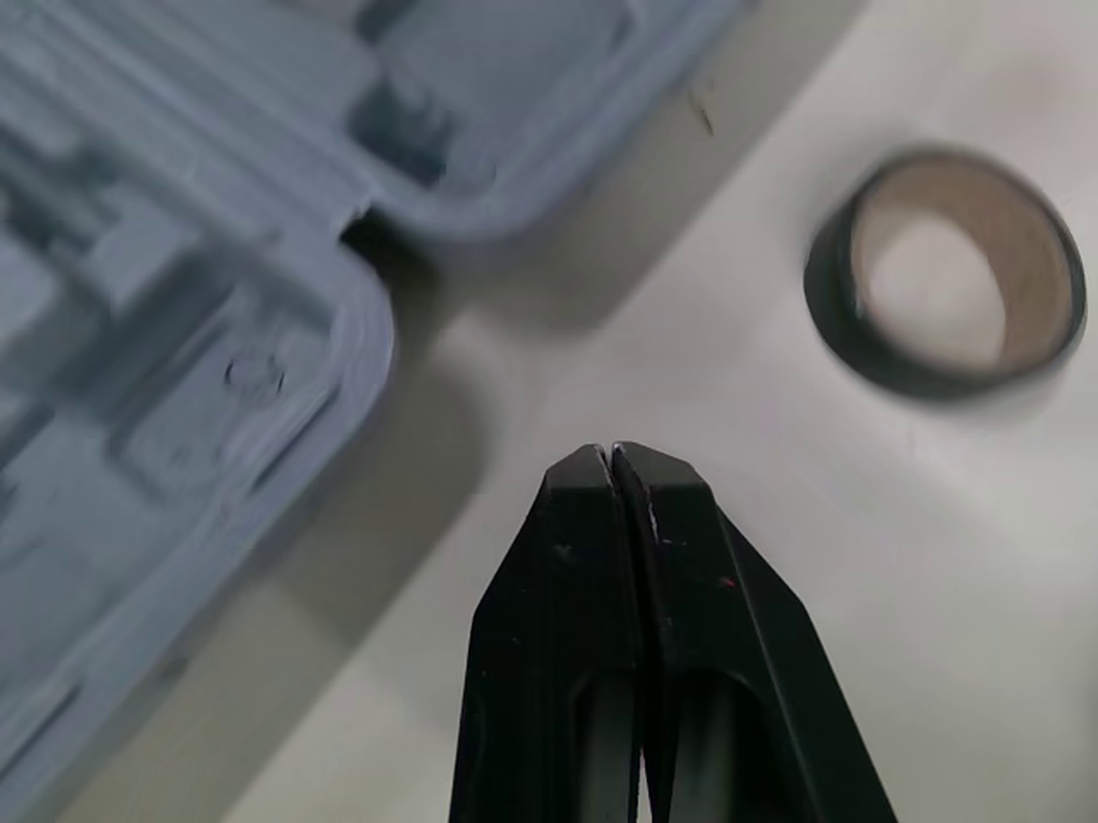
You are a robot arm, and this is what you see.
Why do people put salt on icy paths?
Salt lowers water's freezing point, which helps the ice melt.
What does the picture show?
A closed black gripper points over a pale surface, with an open blue-grey plastic case on the left and a dark roll of tape on the right.
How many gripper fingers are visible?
Two fingers
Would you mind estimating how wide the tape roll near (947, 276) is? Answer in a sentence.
The tape roll near (947, 276) is roughly 42 millimeters across.
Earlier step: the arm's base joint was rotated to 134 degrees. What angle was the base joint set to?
134 degrees
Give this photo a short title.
Gripper Above a Cluttered Tabletop
